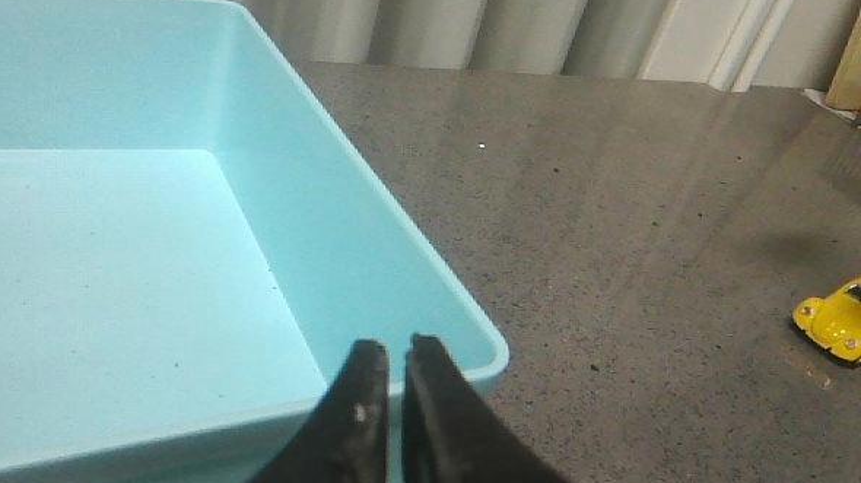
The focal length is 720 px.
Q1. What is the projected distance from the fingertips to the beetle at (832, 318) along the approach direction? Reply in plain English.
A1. 31.1 centimeters or so.

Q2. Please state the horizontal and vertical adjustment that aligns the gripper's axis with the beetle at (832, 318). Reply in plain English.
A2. Move the gripper 28.4 centimeters to the right and 14.9 centimeters down.

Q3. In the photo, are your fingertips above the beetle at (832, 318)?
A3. No.

